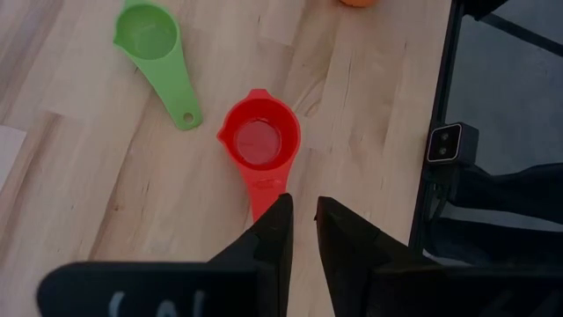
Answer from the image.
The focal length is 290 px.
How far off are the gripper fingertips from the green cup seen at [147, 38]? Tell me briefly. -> That's about 29.1 cm.
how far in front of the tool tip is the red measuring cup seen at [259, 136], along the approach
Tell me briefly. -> Roughly 21.1 cm.
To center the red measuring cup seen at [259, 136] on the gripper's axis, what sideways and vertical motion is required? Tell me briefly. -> It's 3.8 cm to the left and 2.6 cm down.
